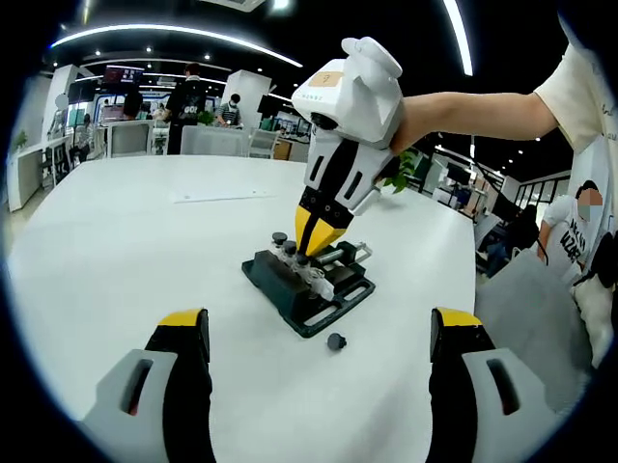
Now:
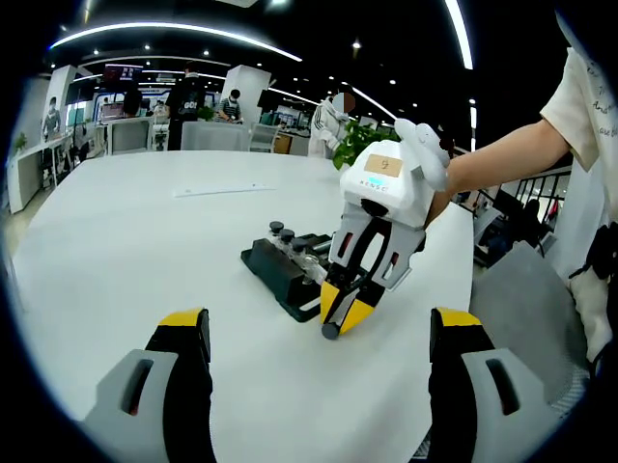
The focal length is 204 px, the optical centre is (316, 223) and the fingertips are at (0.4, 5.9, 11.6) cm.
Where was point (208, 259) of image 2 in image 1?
[207, 270]
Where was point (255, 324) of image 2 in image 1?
[258, 338]
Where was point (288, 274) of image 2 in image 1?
[292, 288]
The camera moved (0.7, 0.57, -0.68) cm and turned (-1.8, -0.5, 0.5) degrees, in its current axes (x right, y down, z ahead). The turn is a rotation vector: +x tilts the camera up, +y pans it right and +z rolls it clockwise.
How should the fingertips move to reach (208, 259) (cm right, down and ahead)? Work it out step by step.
In image 1: (207, 270)
Lens distortion: too large to triangulate
Estimated depth ≈ 25.0 cm
Right of the camera ≈ -14.9 cm
Down from the camera ≈ 5.0 cm
Offset = (right, down, depth) - fingertips = (-14.9, 5.0, 25.0) - (0.4, 5.9, 11.6) = (-15.3, -0.9, 13.4) cm
Between the fingers? no
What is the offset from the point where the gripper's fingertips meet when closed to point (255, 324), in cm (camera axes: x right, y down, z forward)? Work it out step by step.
In image 1: (258, 338)
Lens distortion: too large to triangulate
Estimated depth ≈ 18.5 cm
Right of the camera ≈ -6.2 cm
Down from the camera ≈ 10.4 cm
Offset = (right, down, depth) - fingertips = (-6.2, 10.4, 18.5) - (0.4, 5.9, 11.6) = (-6.6, 4.5, 6.9) cm
Between the fingers? no
